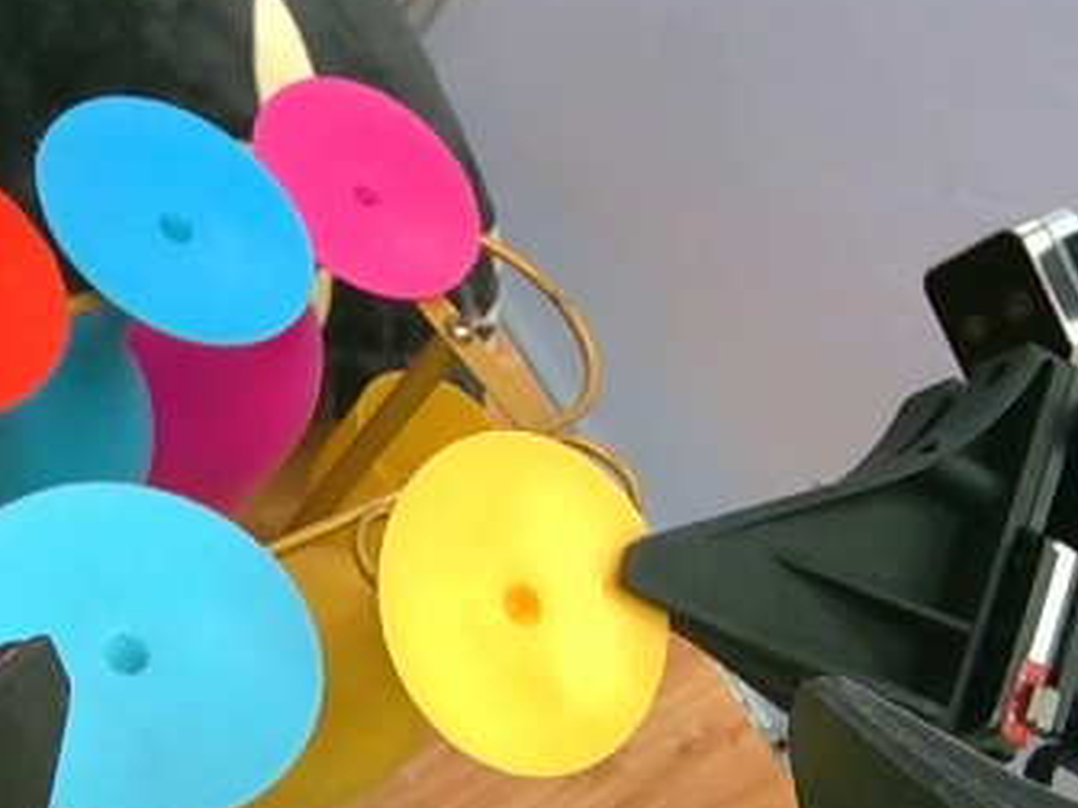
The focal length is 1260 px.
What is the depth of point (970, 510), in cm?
29.8
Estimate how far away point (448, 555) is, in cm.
25.9
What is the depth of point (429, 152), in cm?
38.5
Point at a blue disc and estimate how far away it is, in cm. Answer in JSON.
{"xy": [175, 223], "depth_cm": 32.0}
